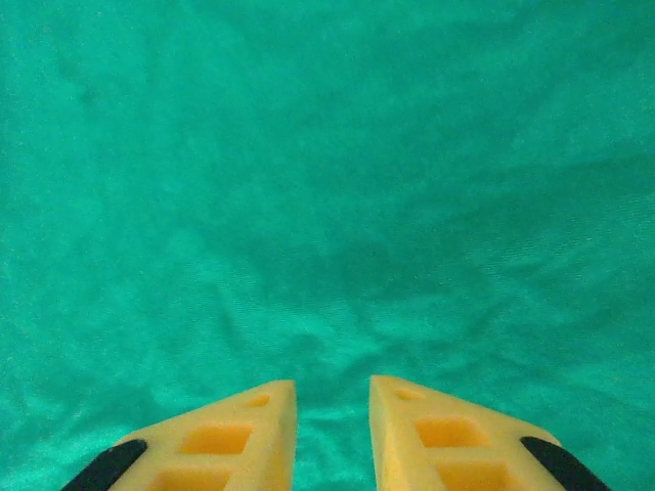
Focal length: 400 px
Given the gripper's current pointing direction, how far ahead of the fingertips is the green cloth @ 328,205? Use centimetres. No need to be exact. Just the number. 6
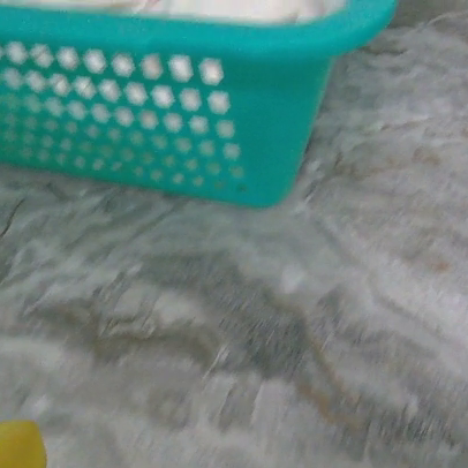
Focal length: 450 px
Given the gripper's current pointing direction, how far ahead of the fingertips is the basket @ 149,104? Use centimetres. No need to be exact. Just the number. 11
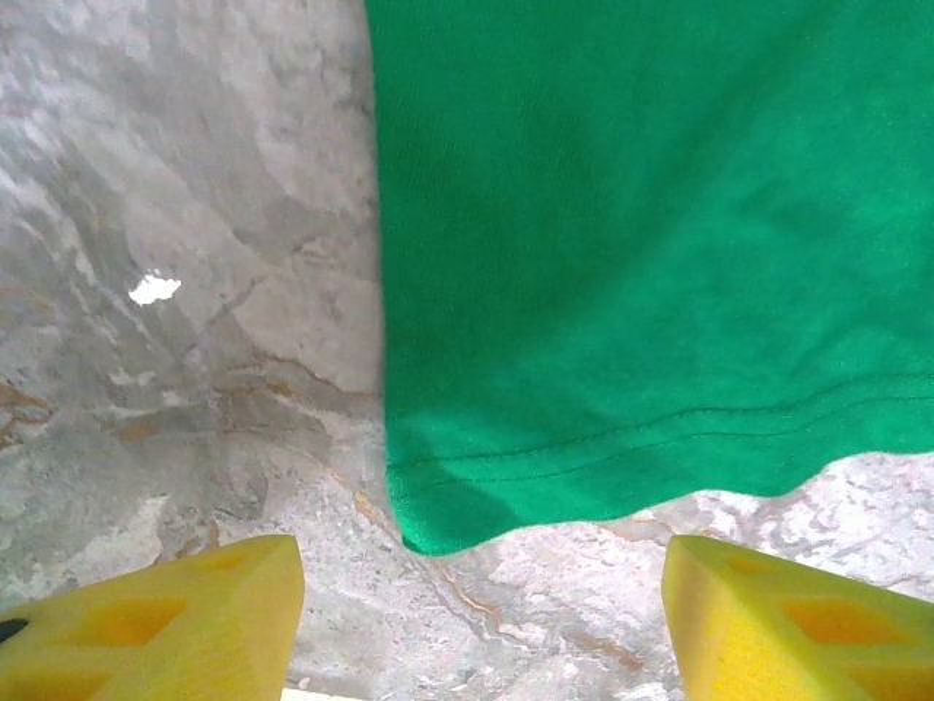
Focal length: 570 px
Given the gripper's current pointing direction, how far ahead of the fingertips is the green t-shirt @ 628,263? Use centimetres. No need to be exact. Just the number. 4
